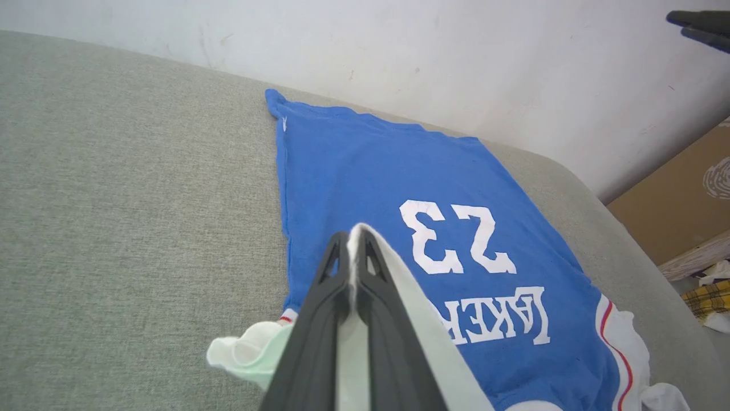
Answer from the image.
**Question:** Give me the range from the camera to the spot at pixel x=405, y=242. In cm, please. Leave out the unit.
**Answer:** 26.5

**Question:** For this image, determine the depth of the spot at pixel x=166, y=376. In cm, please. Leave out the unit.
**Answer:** 15.5

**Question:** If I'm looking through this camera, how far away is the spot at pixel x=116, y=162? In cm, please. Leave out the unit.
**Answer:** 22.2

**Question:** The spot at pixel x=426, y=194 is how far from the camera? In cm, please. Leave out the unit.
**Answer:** 32.6

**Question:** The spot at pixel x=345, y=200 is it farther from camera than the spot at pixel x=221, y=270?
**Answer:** Yes.

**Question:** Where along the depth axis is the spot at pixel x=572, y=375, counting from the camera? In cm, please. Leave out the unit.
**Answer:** 23.8

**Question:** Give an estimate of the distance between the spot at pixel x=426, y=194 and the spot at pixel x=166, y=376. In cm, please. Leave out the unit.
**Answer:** 27.3

